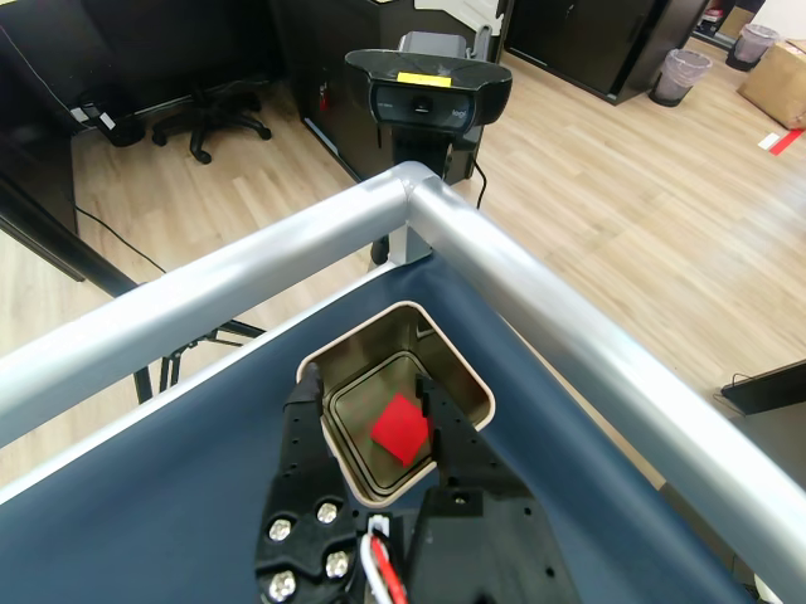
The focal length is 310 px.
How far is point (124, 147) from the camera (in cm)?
157.8
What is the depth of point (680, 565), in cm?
19.4
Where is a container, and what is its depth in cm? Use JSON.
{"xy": [684, 66], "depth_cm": 161.5}
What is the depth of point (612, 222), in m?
1.331
